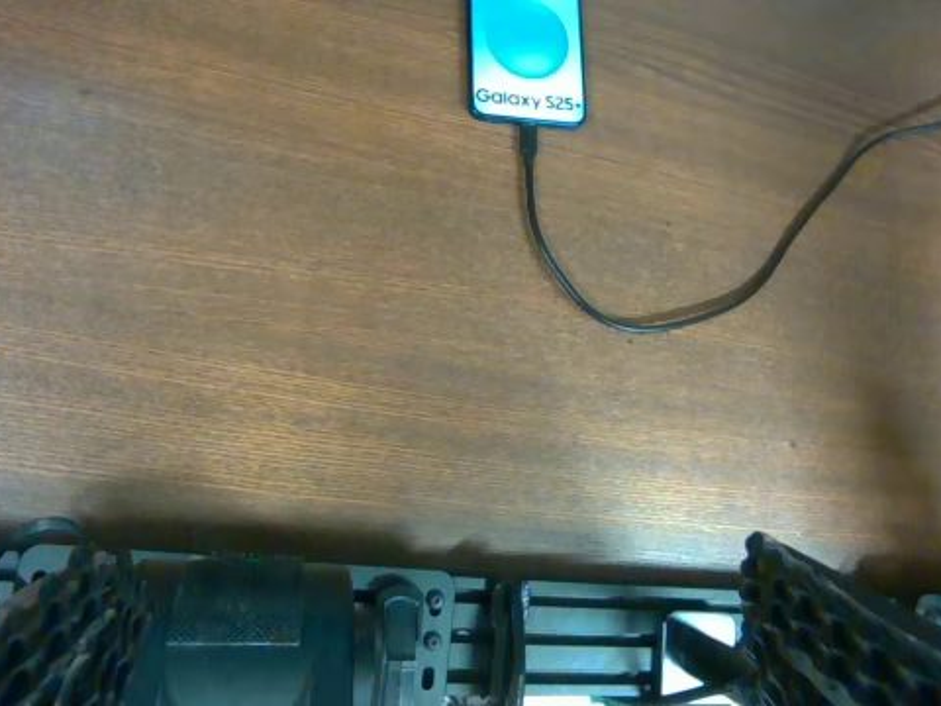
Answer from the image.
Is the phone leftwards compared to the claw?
No

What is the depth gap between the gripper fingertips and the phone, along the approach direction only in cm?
36.6 cm

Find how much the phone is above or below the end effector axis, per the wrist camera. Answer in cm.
Up: 6.5 cm

